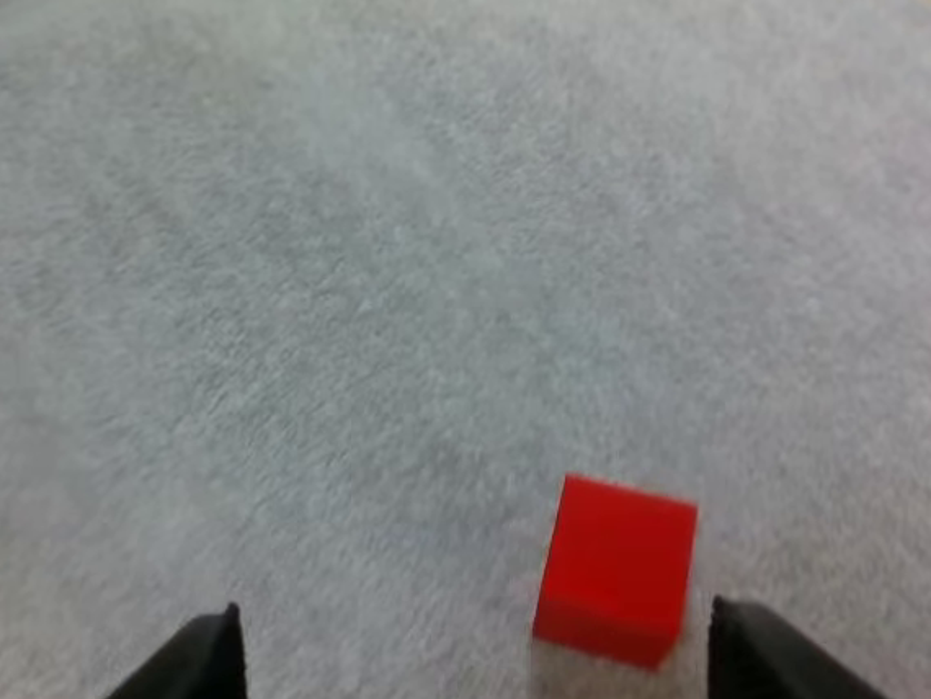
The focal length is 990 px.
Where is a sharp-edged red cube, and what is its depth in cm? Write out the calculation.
Position in the image: (616, 569)
Edges: (599, 655), (638, 490)
Apparent size = √((638 − 599)² + (655 − 490)²) = 170 px
Real size ≈ 5.2 cm
Depth = focal length × real size ÷ apparent size = 990 × 5.2 ÷ 170 = 30.3 cm
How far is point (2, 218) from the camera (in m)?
0.395
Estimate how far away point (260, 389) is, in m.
0.356
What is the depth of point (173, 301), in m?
0.374
